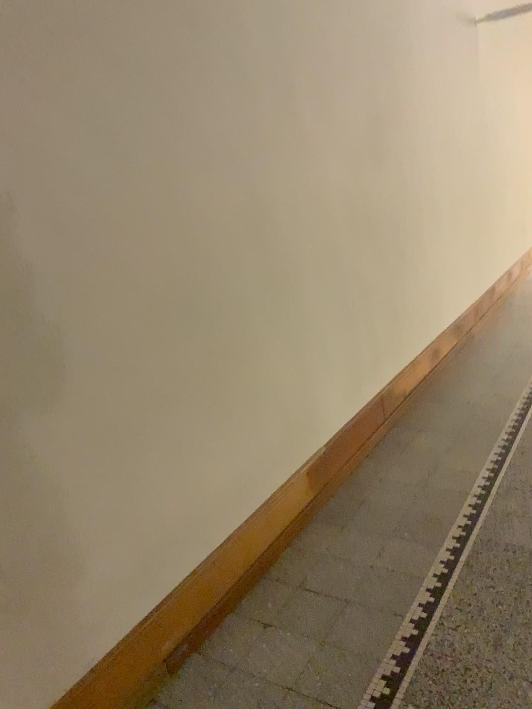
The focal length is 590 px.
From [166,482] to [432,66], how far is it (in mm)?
3480

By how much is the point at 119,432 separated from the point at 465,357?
319 centimetres

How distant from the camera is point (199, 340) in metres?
1.98

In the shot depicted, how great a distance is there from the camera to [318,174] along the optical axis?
2.65 metres

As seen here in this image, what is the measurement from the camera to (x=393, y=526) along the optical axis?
240 cm

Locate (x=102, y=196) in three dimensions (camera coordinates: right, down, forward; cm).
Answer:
(-45, -41, 161)

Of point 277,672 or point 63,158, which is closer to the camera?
point 63,158

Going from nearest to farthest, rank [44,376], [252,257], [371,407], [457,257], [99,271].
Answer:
[44,376], [99,271], [252,257], [371,407], [457,257]

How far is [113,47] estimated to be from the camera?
1.62 m

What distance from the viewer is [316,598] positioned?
206 cm

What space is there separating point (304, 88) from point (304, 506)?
5.92ft

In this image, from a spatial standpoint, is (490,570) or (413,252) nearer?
(490,570)

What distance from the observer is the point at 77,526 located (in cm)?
156

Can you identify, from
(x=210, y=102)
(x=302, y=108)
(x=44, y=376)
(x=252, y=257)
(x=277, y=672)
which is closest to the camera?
(x=44, y=376)

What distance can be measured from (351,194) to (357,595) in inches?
73.6

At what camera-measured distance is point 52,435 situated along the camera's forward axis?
1.49 meters

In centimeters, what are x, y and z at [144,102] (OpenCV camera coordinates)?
(-36, -72, 173)

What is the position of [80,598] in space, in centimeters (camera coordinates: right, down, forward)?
(-49, 67, 157)

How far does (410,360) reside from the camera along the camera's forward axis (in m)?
3.71

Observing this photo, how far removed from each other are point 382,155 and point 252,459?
1934mm

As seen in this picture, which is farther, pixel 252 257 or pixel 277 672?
pixel 252 257

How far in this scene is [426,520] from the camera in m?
2.40

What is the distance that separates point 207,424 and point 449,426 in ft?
5.60
